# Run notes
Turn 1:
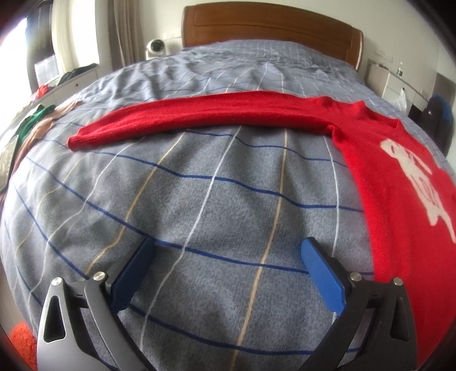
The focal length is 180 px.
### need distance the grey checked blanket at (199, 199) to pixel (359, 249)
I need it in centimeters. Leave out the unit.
10.9

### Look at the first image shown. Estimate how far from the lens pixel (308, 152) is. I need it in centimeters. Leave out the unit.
14.9

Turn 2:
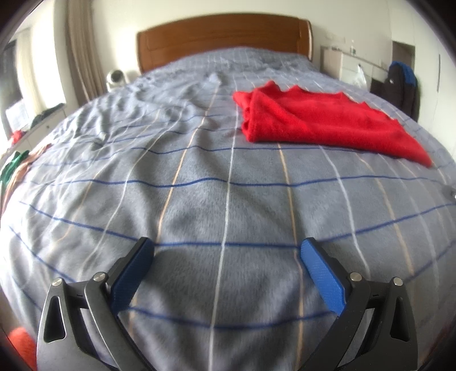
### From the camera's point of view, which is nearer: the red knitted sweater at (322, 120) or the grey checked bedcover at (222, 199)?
grey checked bedcover

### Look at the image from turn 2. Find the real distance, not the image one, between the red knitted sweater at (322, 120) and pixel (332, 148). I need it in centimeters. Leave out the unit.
4.9

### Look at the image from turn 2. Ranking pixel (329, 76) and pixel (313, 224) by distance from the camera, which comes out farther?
pixel (329, 76)

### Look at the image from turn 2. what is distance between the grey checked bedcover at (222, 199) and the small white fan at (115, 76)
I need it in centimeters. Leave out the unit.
214.0

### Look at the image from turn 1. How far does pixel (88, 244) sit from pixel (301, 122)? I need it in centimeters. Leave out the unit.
22.1

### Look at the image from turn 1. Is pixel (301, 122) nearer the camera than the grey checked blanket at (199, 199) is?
No.

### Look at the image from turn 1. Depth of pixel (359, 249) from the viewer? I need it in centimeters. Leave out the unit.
8.5

